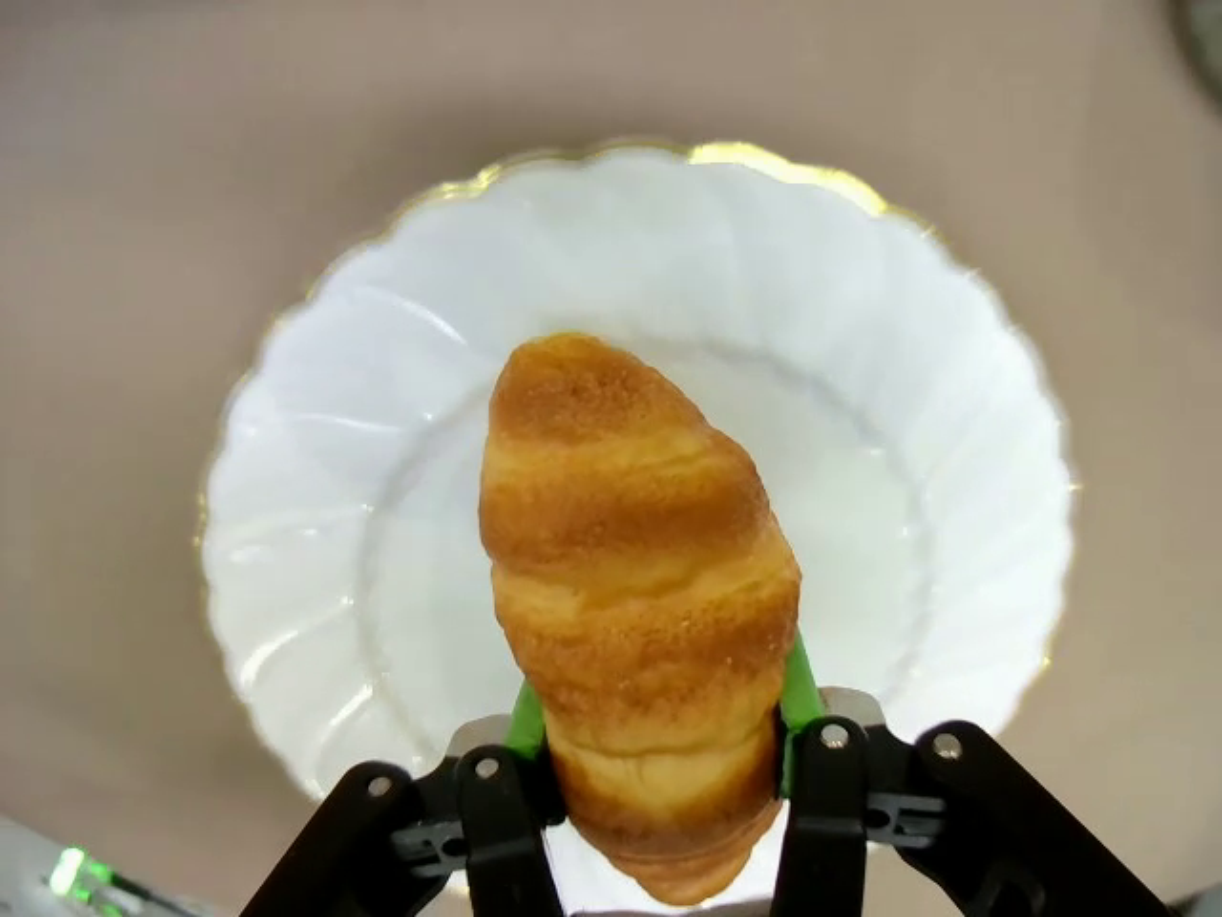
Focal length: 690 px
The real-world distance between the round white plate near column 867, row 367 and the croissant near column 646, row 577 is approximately 60 millimetres.
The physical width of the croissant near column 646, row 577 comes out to 51 millimetres.
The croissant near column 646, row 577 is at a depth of 108 millimetres.
